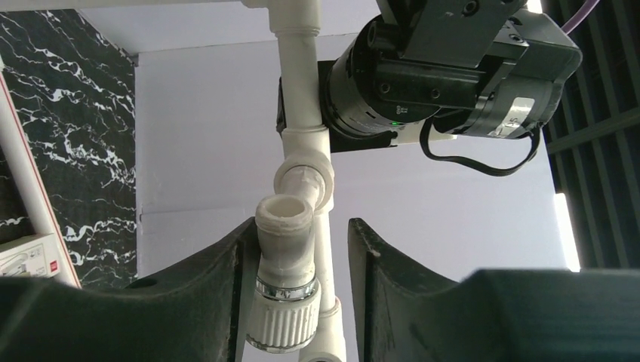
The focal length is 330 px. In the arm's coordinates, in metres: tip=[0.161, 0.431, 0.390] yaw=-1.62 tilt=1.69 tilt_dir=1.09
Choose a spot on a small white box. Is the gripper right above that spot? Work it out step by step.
Small white box: at (29, 258)
Spot straight below the gripper: left of the image
Gap right in the image ≈ -0.041 m (measured parallel to the ground, though from here the point appears right of the landing spot)
Gap up in the image ≈ 0.246 m
Image right, in the arm's axes = (cos(yaw), sin(yaw)) = (cos(-1.62), sin(-1.62)) = (-0.049, -0.999)
Image up, in the arm's axes = (-sin(yaw), cos(yaw)) = (0.999, -0.049)
Move = gap right · image right + gap up · image up = -0.041 · (-0.049, -0.999) + 0.246 · (0.999, -0.049) = (0.248, 0.029) m
New position = tip + move = (0.161, 0.431) + (0.248, 0.029) = (0.409, 0.460) m
Distance to move = √(0.248² + 0.029²) = 0.250 m
Lined up (within 0.02 m)? 0.250 ≥ 0.02, so no
